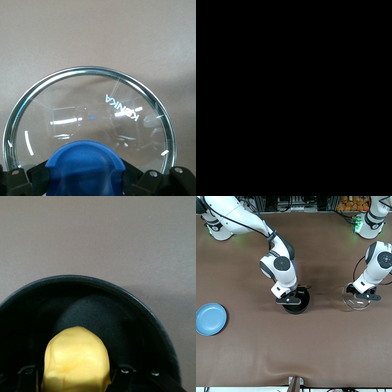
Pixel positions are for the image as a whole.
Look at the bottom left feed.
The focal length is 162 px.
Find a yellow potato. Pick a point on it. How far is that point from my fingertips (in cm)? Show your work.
Where the fingertips would meet: pixel (77, 355), depth ≈ 16.4 cm
Yellow potato: pixel (76, 360), depth ≈ 11.2 cm
Forward = object depth − fingertip depth = 11.2 − 16.4 = -5.2 cm
Right of the fingertips ≈ 0.2 cm
Down from the fingertips ≈ -1.5 cm
Straight-line distance = √(forward² + right² + down²) = √((-5.2)² + 0.2² + (-1.5)²) = 5.4 cm
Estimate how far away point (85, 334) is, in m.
0.126
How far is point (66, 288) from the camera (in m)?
0.180
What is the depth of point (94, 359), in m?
0.114
